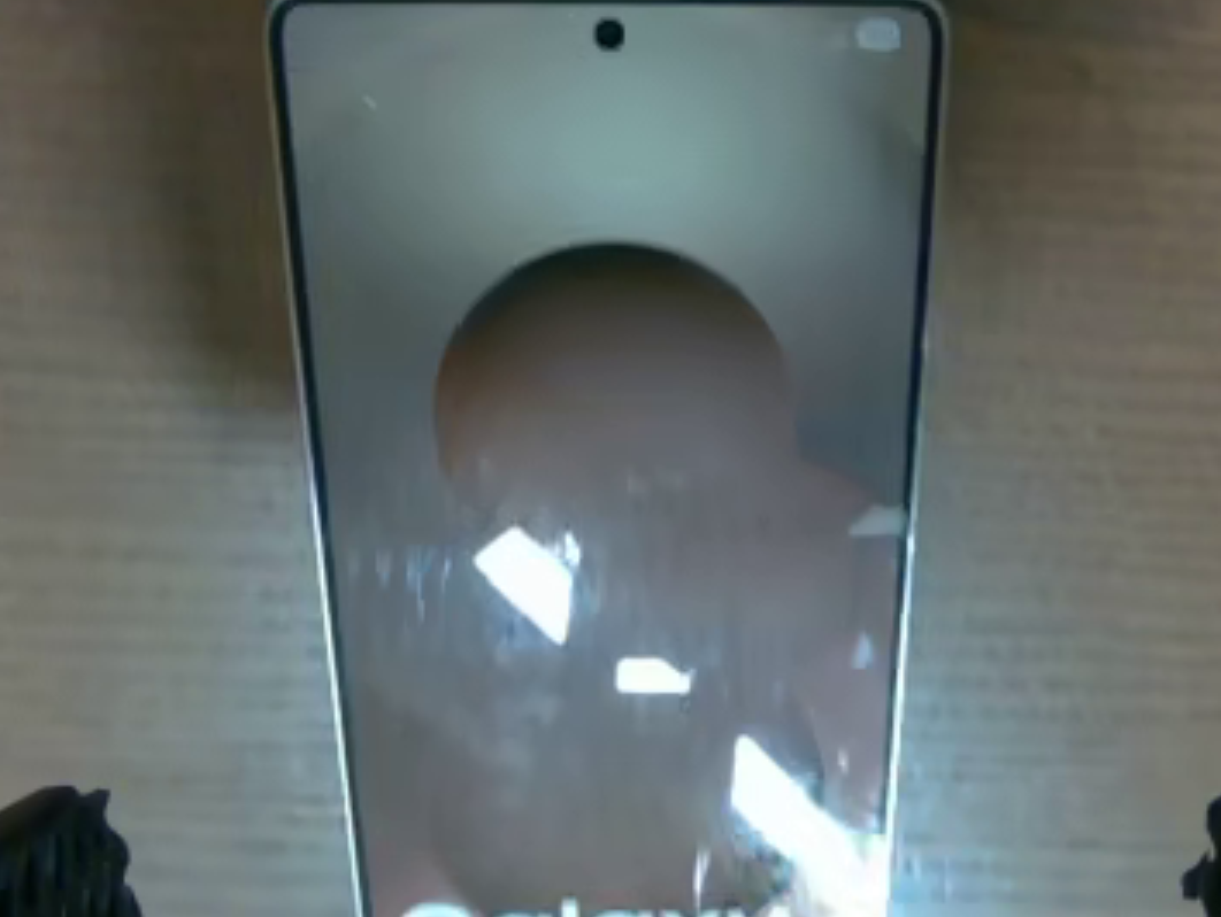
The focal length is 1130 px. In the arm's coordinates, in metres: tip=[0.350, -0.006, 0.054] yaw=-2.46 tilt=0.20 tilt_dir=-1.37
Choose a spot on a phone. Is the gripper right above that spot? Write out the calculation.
Phone: pixel (605, 170)
Where the gripper would land: (645, 607)
Offset right in the image ≈ -0.004 m
Offset up in the image ≈ 0.056 m
Image right, in the arm's axes = (cos(yaw), sin(yaw)) = (cos(-2.46), sin(-2.46)) = (-0.777, -0.630)
Image up, in the arm's axes = (-sin(yaw), cos(yaw)) = (0.630, -0.777)
Move = offset right · image right + offset up · image up = -0.004 · (-0.777, -0.630) + 0.056 · (0.630, -0.777) = (0.038, -0.041) m
Goal = tip + move = (0.350, -0.006) + (0.038, -0.041) = (0.388, -0.047) m
Length of the move = √(0.038² + (-0.041)²) = 0.056 m
Lined up (within 0.02 m)? 0.056 ≥ 0.02, so no
